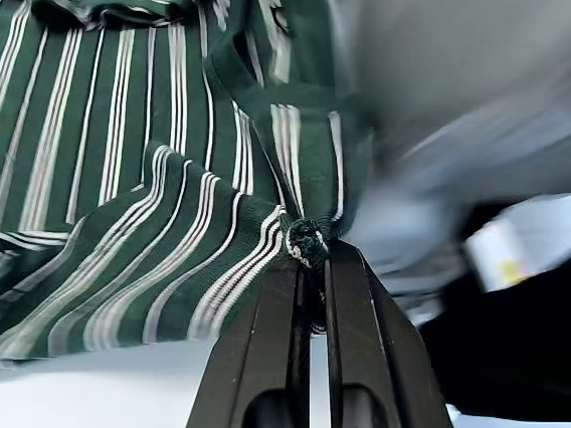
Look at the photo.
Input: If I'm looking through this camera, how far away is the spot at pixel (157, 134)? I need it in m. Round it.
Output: Roughly 0.21 m
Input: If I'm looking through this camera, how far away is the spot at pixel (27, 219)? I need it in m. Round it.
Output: Roughly 0.18 m
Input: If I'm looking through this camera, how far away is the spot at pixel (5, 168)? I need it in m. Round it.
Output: Roughly 0.19 m
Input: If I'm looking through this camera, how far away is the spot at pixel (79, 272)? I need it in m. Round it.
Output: Roughly 0.15 m
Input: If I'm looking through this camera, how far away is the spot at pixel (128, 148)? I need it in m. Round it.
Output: Roughly 0.21 m
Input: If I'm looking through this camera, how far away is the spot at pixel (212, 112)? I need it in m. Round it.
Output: Roughly 0.21 m
